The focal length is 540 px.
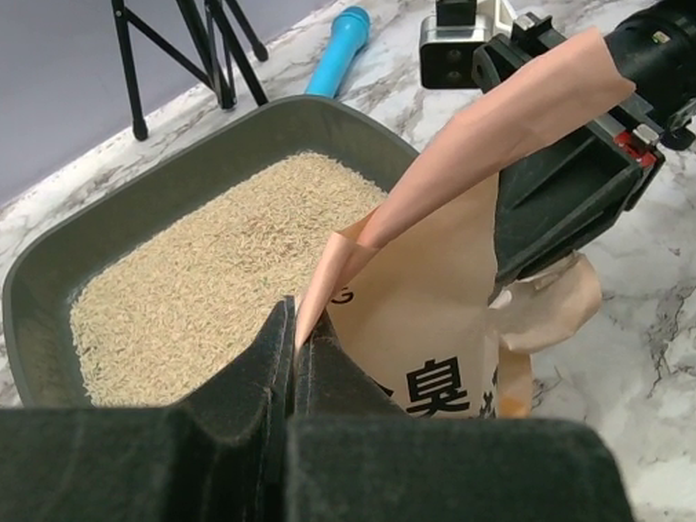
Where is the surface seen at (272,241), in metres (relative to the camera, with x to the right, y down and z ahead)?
(-0.070, -0.018, 0.493)

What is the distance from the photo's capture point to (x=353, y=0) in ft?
2.60

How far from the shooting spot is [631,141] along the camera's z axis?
0.24 meters

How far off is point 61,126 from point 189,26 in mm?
215

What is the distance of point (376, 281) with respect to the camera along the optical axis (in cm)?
15.0

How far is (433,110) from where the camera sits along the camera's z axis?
0.59m

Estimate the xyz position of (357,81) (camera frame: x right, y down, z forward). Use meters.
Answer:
(0.011, -0.218, 0.652)

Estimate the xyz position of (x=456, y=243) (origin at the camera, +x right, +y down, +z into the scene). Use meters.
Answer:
(0.031, -0.005, 0.154)

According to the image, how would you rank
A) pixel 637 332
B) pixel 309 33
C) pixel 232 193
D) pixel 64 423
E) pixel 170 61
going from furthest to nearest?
pixel 309 33 → pixel 170 61 → pixel 232 193 → pixel 637 332 → pixel 64 423

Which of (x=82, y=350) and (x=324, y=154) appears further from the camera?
(x=324, y=154)

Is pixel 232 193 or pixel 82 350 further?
pixel 232 193

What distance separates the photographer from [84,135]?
67.3 cm

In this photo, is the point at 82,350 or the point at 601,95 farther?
the point at 82,350

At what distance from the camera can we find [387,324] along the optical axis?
0.16 meters

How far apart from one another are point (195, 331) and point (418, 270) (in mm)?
335

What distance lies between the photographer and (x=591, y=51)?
0.331ft

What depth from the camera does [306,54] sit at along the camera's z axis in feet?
2.36

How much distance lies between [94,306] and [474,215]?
0.44 m

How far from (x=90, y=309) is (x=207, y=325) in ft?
0.43

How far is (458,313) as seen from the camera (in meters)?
0.17

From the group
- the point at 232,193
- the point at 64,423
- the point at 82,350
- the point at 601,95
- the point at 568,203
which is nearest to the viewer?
the point at 64,423

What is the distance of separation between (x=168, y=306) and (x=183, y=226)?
0.10 meters

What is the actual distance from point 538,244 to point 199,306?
31.5 cm
